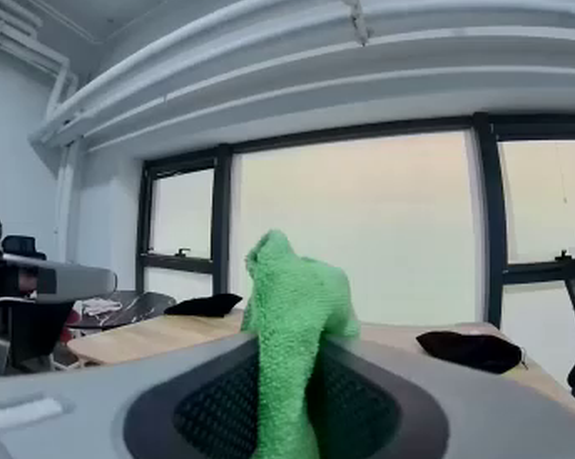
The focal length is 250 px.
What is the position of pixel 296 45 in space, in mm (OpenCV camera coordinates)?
(36, -828, 975)

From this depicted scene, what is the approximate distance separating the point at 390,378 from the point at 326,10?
3.923 ft

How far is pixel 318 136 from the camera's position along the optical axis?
1.462 meters

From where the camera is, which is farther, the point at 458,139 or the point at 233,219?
the point at 233,219

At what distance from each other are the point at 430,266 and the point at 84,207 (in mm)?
2883

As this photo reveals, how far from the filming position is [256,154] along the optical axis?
1.708 meters

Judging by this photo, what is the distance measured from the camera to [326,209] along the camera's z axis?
1.490 m

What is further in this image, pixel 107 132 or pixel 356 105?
pixel 107 132

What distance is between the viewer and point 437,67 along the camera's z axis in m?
0.942

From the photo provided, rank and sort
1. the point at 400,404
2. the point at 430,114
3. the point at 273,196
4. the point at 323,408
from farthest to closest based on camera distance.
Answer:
the point at 273,196, the point at 430,114, the point at 323,408, the point at 400,404

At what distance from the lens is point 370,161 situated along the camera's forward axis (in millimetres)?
1385

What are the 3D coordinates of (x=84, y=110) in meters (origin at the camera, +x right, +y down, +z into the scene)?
(-1.611, -0.902, 1.566)

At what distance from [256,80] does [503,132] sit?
4.530 ft

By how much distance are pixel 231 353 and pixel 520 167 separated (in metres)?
1.583

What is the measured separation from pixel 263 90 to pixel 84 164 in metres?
2.076

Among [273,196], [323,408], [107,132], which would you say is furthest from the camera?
[107,132]

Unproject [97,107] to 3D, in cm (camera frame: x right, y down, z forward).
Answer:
(-140.3, -86.8, 149.1)

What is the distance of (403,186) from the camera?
1.307 m

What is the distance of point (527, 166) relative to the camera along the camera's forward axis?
0.990 metres

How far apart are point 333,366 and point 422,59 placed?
1378 mm

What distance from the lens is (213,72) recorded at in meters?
1.169

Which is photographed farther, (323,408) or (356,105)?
(356,105)

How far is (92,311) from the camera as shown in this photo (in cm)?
104.0
